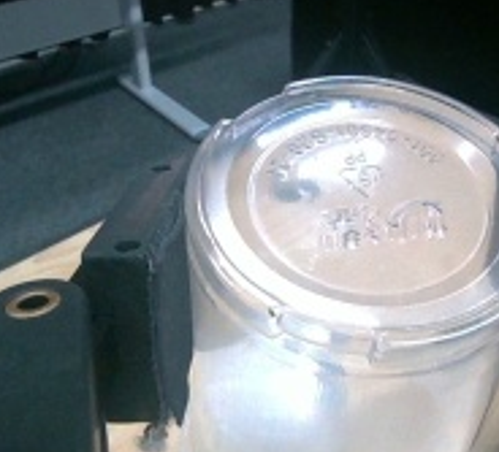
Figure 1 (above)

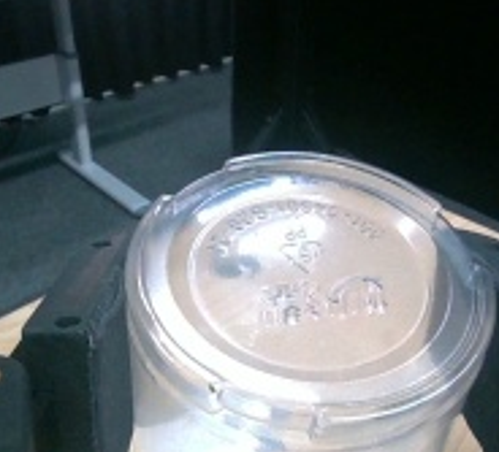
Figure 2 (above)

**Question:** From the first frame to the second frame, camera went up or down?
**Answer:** up

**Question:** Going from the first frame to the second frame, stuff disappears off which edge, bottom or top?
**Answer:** bottom

